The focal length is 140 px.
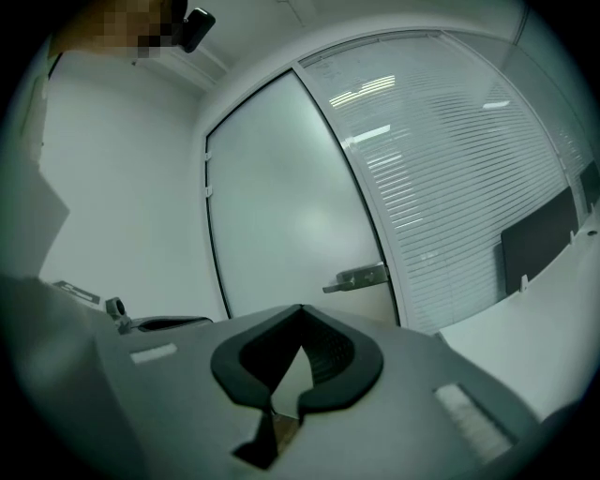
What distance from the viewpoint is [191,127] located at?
1.027m

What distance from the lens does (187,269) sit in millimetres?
762

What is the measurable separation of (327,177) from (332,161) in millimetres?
69

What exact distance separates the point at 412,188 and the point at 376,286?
34.5 cm

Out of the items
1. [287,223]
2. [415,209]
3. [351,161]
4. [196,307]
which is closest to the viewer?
[415,209]

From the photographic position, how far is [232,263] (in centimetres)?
71.5

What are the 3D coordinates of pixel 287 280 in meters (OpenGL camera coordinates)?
(-0.058, -0.178, -0.571)

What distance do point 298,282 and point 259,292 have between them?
0.723 ft

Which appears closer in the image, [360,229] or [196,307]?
[360,229]

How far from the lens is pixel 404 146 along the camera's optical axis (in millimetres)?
378

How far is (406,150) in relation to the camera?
37.7cm

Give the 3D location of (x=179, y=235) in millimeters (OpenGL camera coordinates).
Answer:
(-823, 15, -785)

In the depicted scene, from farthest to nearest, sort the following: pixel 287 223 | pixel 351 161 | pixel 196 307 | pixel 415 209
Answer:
pixel 196 307
pixel 287 223
pixel 351 161
pixel 415 209

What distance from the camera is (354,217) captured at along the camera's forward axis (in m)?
0.470

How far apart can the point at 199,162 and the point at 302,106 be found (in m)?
0.870

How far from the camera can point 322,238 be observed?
51.5cm

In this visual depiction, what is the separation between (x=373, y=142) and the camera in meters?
0.424

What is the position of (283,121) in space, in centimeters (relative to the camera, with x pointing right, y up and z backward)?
(-9.1, 60.5, -60.9)

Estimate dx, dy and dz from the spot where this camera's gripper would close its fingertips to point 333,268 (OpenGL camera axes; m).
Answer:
(0.122, -0.057, -0.389)

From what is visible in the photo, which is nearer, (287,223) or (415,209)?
(415,209)

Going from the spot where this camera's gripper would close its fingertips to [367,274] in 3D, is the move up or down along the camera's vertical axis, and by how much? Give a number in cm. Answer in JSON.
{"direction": "down", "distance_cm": 6.8}

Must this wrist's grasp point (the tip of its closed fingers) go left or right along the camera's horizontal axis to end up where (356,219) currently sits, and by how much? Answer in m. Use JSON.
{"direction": "right", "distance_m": 0.198}

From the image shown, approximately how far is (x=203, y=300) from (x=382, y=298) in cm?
96.6

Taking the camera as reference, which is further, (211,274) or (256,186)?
(211,274)

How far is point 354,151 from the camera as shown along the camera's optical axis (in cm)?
45.1

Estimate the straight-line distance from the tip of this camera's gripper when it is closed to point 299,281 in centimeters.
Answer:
45.8

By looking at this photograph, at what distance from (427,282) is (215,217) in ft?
3.513
